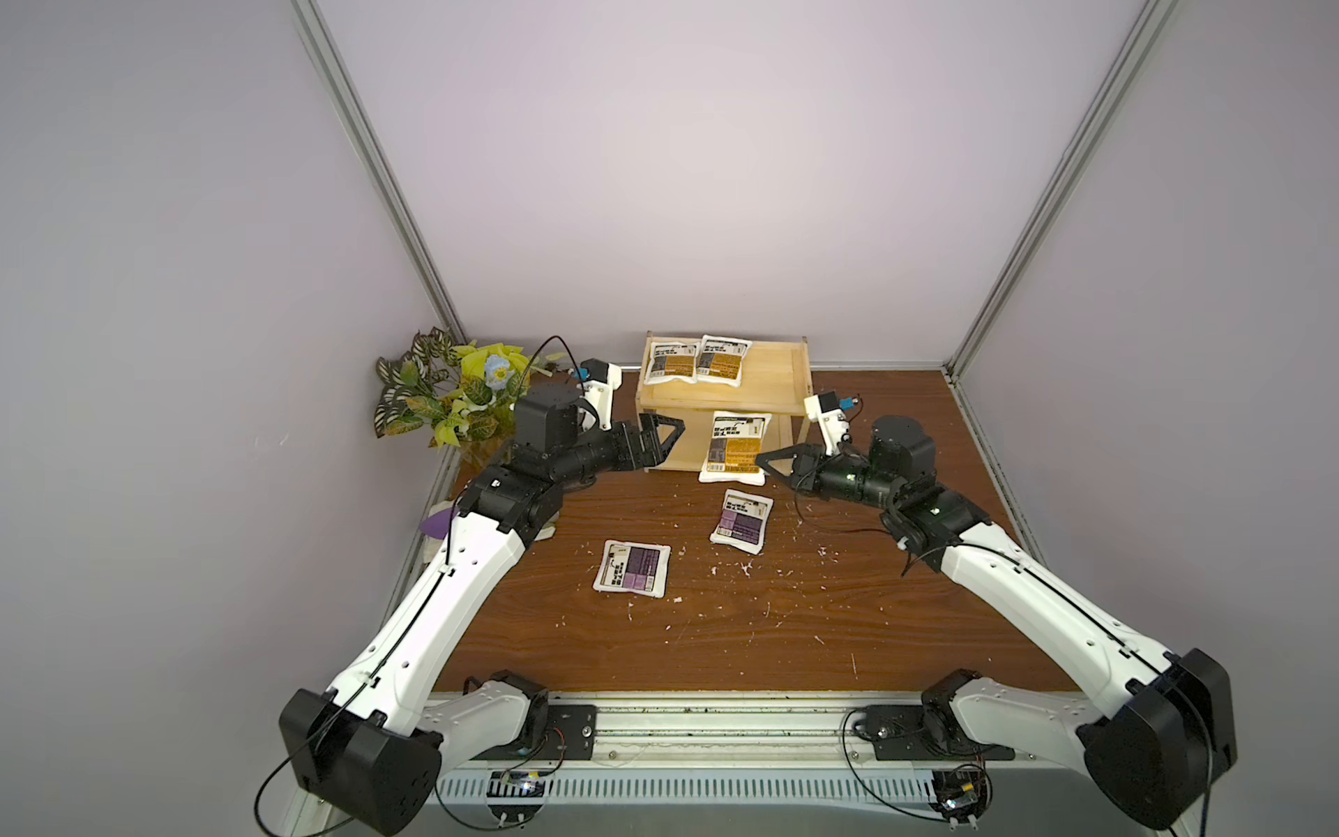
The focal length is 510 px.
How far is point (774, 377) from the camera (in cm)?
91.9
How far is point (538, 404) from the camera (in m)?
0.530
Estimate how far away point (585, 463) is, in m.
0.605
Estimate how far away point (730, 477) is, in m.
0.743
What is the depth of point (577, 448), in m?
0.598
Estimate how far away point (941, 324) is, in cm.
116.6
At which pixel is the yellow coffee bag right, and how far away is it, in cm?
(670, 360), 93.3 cm
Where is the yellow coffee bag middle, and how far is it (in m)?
(720, 358), 0.930 m
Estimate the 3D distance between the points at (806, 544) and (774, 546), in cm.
6.2
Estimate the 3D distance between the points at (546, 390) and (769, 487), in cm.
59.3
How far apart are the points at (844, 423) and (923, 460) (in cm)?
14.0
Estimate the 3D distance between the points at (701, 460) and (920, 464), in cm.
31.7
